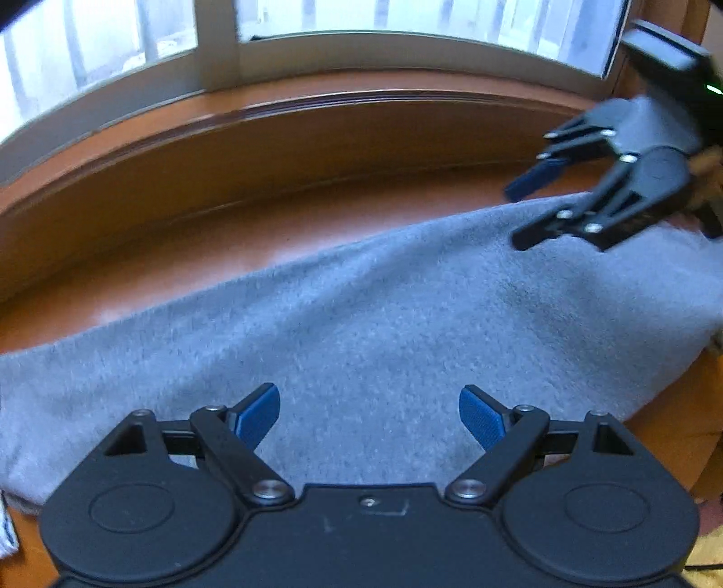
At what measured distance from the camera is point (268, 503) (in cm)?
5.7

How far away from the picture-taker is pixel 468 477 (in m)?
0.065

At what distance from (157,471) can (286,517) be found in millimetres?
33

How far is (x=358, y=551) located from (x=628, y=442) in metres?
0.080

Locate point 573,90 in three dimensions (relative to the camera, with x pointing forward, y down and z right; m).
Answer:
(0.453, -0.426, 0.388)

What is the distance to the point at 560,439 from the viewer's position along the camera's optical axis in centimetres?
8.7

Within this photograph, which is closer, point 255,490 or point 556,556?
point 556,556

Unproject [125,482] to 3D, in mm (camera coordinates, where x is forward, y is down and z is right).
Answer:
(52, 37, -53)

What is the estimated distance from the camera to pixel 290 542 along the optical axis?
4.6cm

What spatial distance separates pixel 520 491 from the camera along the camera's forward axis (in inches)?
2.25

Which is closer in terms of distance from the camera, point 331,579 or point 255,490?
point 331,579

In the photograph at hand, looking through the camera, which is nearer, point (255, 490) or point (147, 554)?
point (147, 554)

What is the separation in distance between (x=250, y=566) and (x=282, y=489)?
0.022 m

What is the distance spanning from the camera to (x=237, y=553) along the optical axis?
4.2 centimetres

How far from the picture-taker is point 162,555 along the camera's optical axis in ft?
0.119

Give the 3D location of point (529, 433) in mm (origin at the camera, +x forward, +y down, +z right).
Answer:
(83, 34, 44)

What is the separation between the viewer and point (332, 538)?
0.158 feet

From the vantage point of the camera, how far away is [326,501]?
5.8cm
